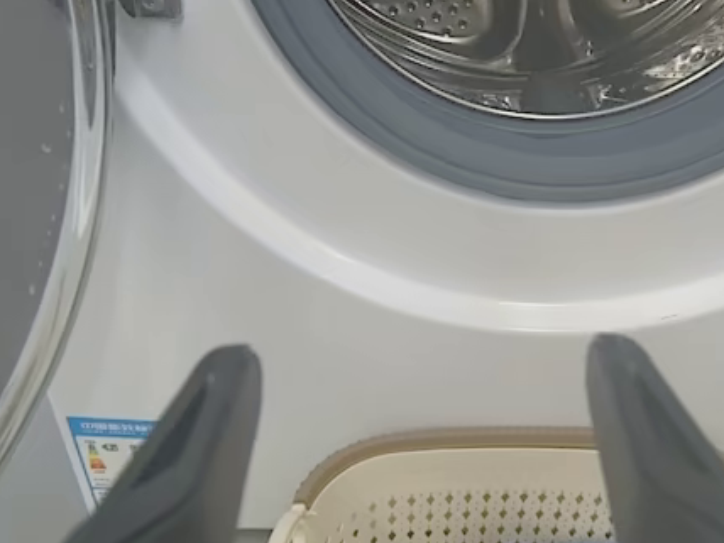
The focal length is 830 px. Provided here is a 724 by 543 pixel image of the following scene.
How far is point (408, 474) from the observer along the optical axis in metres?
0.518

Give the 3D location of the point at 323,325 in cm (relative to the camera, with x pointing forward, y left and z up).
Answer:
(46.7, 2.1, -3.0)

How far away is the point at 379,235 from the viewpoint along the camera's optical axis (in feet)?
1.464

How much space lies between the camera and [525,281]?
0.461 m

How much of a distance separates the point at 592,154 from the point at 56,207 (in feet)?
0.861

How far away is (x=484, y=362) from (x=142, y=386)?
197 millimetres

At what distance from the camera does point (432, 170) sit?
1.380 ft

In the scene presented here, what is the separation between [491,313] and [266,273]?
124mm

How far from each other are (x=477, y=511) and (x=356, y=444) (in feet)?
0.324

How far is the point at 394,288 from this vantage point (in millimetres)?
461

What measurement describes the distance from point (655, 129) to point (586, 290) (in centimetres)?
10.0

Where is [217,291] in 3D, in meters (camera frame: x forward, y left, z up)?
(0.456, 0.077, -0.011)

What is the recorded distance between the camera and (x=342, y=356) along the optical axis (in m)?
0.483

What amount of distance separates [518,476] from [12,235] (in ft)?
1.184

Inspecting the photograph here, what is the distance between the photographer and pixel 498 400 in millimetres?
500

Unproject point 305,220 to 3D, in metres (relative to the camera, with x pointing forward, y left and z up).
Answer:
(0.441, 0.030, 0.026)

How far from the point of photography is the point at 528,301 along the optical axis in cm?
46.8

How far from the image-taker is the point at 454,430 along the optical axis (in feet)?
1.689
